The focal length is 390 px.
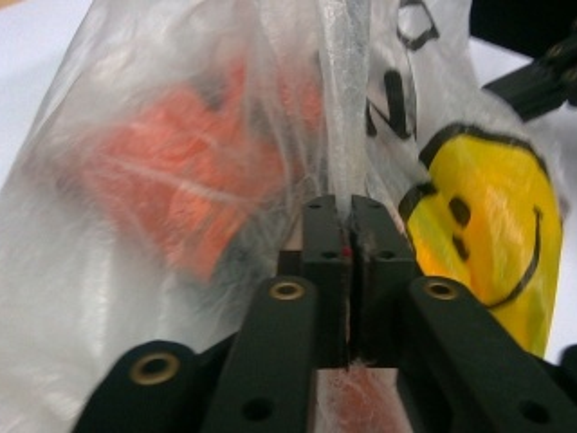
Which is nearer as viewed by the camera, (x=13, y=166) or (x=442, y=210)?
(x=442, y=210)

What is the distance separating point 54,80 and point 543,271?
31.1 centimetres

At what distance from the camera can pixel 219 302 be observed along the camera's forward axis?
17.8cm

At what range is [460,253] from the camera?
0.152m

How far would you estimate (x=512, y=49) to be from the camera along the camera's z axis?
0.338 metres

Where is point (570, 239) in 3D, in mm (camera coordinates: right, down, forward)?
(171, 14, 228)

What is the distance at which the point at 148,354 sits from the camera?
6.1 cm

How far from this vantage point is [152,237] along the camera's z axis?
0.638ft

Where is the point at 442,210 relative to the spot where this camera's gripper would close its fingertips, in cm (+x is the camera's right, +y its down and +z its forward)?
(5.1, -1.0, 5.0)

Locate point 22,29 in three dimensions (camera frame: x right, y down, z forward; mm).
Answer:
(-207, -146, 312)

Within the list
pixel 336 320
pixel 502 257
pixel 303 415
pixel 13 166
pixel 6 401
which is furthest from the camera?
pixel 13 166

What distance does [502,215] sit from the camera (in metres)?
0.141

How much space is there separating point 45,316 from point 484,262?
0.189 m

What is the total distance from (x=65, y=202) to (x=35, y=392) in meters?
0.092

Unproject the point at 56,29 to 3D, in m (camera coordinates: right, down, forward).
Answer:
(-0.183, -0.148, 0.316)

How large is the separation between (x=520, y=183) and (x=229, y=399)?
0.152 meters

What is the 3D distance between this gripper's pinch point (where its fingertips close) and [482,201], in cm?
7.2

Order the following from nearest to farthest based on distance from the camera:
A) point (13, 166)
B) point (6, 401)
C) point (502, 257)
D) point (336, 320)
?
1. point (336, 320)
2. point (502, 257)
3. point (6, 401)
4. point (13, 166)

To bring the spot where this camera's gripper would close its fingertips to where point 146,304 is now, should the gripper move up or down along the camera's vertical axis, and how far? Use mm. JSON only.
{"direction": "down", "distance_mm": 33}

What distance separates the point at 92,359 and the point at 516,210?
186mm

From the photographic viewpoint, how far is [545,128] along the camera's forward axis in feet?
0.939

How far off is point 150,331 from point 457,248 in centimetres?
13.7

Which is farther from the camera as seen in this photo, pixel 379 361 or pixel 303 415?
pixel 379 361

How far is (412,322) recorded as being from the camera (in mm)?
70

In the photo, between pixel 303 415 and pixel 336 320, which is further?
pixel 336 320

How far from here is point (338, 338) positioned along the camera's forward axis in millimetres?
81

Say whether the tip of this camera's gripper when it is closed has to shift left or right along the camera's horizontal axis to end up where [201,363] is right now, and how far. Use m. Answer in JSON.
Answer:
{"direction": "left", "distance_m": 0.028}
